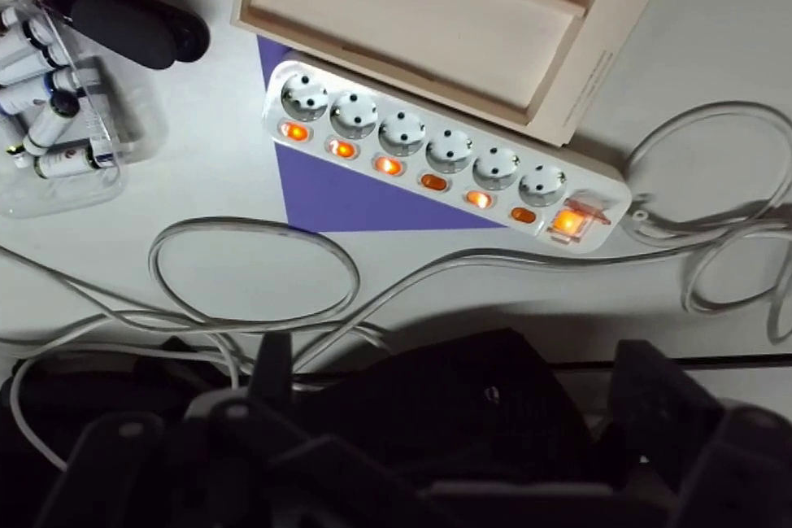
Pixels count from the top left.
The power strip at (341,118) measures 8 centimetres across.
End to end, the power strip at (341,118) spans about 31 centimetres.
